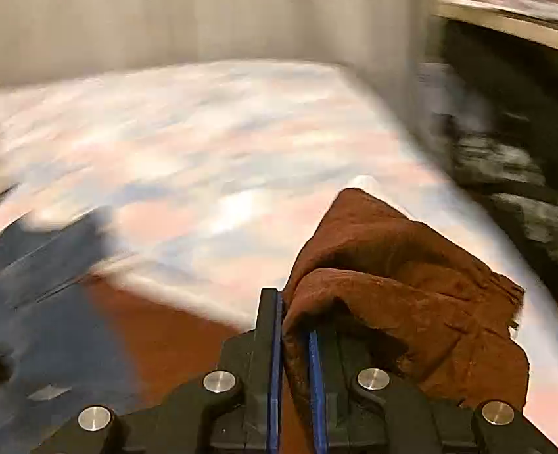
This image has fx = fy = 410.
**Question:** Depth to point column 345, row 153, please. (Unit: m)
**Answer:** Roughly 0.694 metres from the viewpoint.

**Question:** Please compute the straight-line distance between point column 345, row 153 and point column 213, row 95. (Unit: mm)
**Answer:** That's roughly 401 millimetres.

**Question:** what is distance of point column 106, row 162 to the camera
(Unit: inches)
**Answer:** Maybe 25.5 inches.

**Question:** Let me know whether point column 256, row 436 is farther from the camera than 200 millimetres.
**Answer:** No

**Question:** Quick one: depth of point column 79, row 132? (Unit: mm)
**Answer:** 749 millimetres from the camera.

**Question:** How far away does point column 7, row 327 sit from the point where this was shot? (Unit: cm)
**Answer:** Point column 7, row 327 sits about 35.4 centimetres away.

